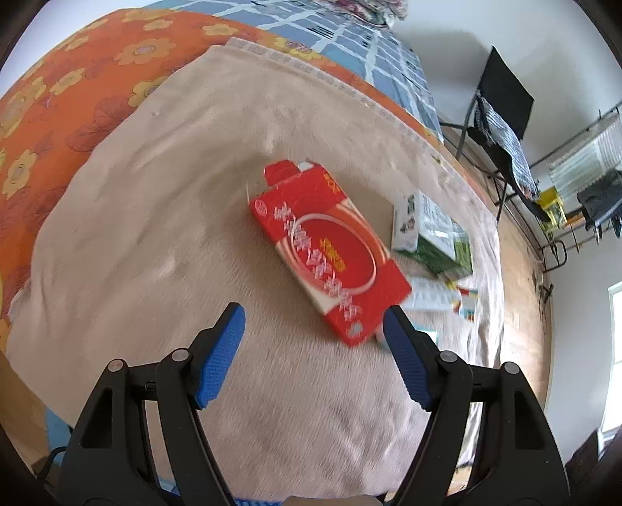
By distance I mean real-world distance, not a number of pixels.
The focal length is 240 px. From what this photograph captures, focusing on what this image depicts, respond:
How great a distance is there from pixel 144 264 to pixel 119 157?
10.3 centimetres

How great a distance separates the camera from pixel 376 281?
0.592 feet

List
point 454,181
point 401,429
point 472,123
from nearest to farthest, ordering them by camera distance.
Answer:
point 401,429
point 454,181
point 472,123

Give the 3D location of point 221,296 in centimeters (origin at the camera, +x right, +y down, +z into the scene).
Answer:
(-6.4, 3.5, 15.7)

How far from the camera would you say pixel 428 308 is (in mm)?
220

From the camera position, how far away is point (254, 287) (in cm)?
17.0

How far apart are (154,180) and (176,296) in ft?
0.310

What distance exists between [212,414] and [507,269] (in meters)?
1.681

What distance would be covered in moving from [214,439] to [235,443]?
0.016 meters

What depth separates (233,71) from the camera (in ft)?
0.762

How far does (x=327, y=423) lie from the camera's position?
15.9 cm

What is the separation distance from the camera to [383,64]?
0.579 m

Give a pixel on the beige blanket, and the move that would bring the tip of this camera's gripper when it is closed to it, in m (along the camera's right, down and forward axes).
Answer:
[156,253], offset (-0.111, -0.029, 0.014)

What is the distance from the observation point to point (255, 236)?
0.595 ft

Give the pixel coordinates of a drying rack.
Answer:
(583, 175)

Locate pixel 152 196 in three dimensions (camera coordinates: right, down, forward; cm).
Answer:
(-12.4, -3.8, 15.4)

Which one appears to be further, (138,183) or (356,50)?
(356,50)

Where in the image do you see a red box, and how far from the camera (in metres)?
[331,253], 0.174 metres

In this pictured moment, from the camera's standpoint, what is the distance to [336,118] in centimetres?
27.4
